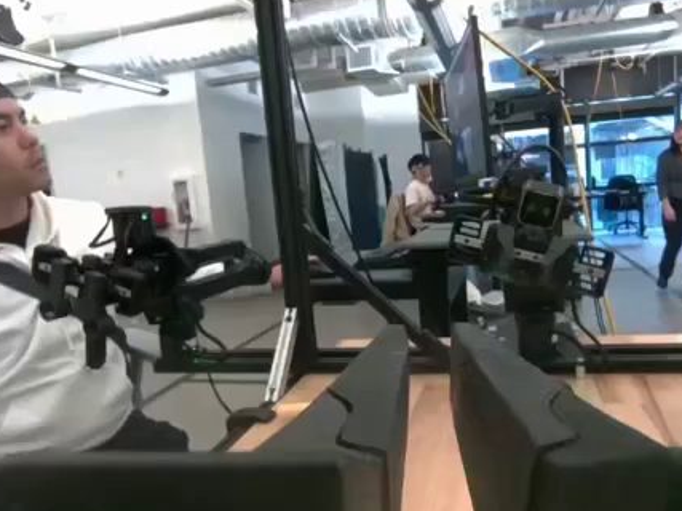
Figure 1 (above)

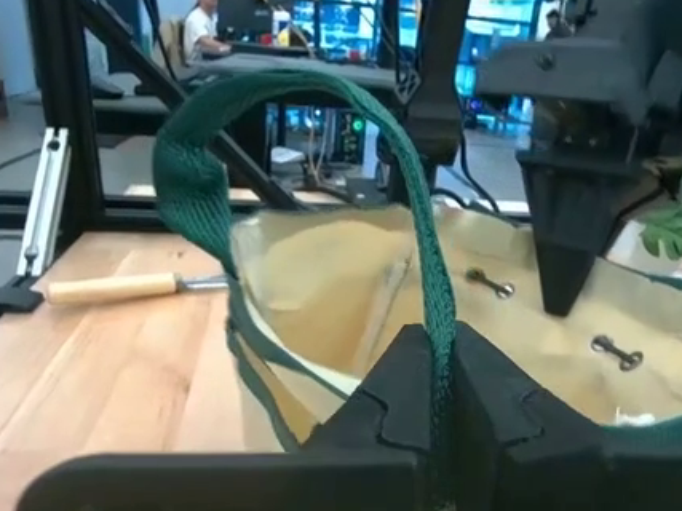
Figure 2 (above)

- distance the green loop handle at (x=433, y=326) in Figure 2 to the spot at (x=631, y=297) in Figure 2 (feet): 0.5
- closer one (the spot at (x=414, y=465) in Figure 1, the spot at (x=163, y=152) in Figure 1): spot at (x=414, y=465) in Figure 1
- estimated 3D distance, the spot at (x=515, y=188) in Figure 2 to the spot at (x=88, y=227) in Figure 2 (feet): 12.4
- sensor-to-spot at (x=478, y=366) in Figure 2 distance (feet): 0.3
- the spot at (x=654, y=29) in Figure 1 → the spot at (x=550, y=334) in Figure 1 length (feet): 16.1
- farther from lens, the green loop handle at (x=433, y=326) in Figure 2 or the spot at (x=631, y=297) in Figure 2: spot at (x=631, y=297) in Figure 2
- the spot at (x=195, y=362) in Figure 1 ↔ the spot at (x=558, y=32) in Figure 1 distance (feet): 15.4
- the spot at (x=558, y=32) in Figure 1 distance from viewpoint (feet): 14.6
